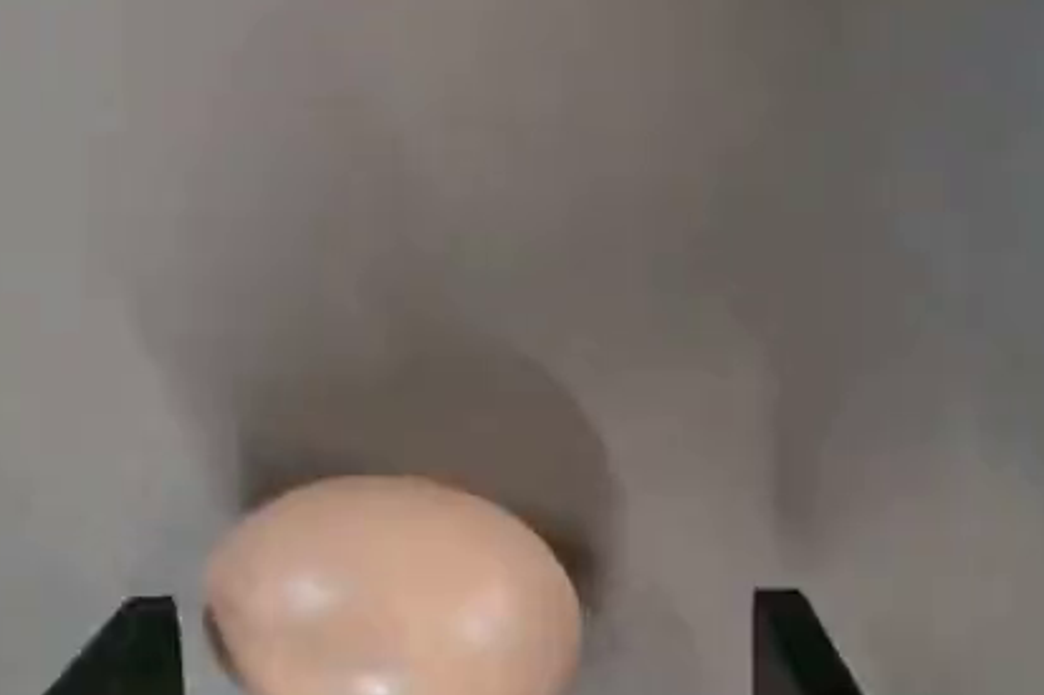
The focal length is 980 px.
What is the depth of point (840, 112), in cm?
17.3
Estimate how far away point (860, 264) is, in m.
0.172
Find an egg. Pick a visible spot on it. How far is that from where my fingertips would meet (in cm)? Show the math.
Where the fingertips would meet: pixel (475, 600), depth ~ 15.6 cm
Egg: pixel (393, 612), depth ~ 14.1 cm
Forward = object depth - fingertip depth = 14.1 - 15.6 = -1.5 cm
Right of the fingertips ~ -1.1 cm
Down from the fingertips ~ -0.3 cm
Total distance = sqrt(forward**2 + right**2 + down**2) = sqrt((-1.5)**2 + (-1.1)**2 + (-0.3)**2) = 1.9 cm
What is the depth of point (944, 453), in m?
0.171
